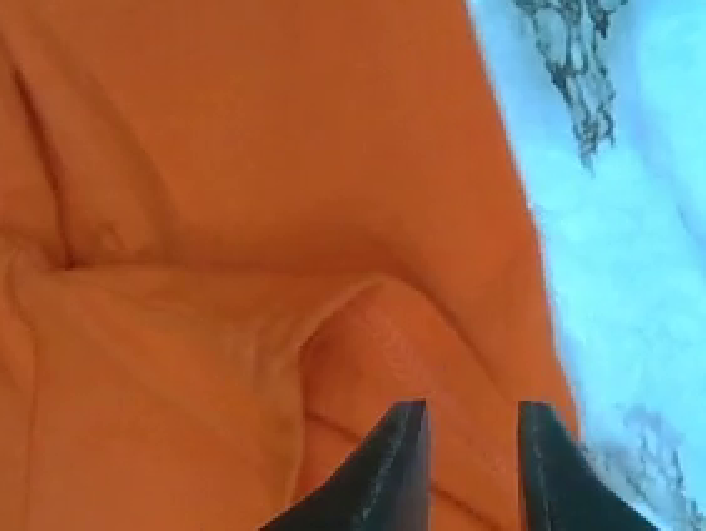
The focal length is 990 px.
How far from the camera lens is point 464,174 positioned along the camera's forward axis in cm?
26.8

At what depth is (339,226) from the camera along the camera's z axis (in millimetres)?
269

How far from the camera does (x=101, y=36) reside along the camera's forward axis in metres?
0.263

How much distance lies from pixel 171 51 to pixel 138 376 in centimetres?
8.6

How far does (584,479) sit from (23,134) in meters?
0.203

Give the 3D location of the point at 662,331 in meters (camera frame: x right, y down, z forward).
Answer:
(0.090, 0.019, 0.277)

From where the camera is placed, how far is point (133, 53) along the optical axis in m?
0.263

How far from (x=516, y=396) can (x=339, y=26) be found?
112 millimetres

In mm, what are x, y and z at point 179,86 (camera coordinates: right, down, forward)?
(-44, -46, 264)

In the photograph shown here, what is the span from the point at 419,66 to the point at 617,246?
2.94 inches

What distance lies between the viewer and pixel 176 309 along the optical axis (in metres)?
0.266

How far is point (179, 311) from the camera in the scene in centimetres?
26.6

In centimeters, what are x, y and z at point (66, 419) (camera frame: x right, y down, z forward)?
(-7.6, 4.2, 27.8)

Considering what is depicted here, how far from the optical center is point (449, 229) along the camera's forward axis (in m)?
0.269

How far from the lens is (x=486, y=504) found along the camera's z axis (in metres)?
0.276

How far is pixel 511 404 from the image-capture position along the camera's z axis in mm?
274

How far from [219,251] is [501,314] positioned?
3.09 inches

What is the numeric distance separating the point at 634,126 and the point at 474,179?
0.156ft
